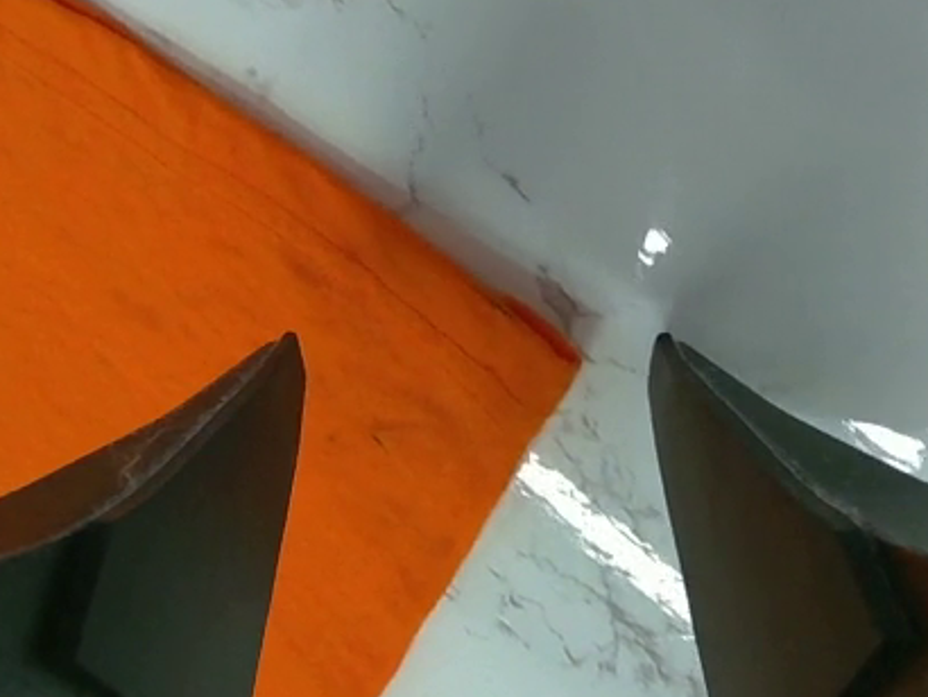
the orange cloth at 30,236 sideways distance from gripper - left 11 cm
forward reach from fingertips to the orange cloth at 30,236 - 6 cm
